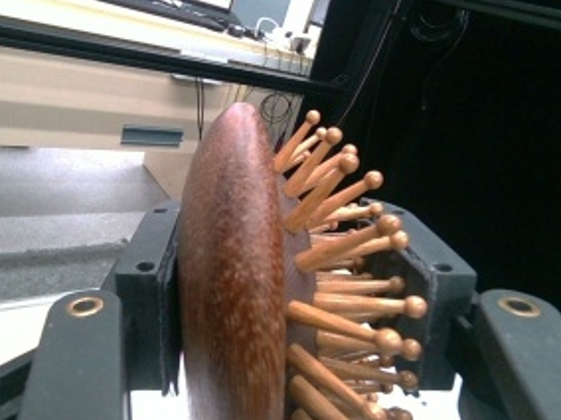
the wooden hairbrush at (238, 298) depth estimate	70 mm.
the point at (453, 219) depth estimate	1306 mm.
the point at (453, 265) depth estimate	89 mm.
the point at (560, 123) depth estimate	1080 mm.
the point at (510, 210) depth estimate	1184 mm.
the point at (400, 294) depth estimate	96 mm.
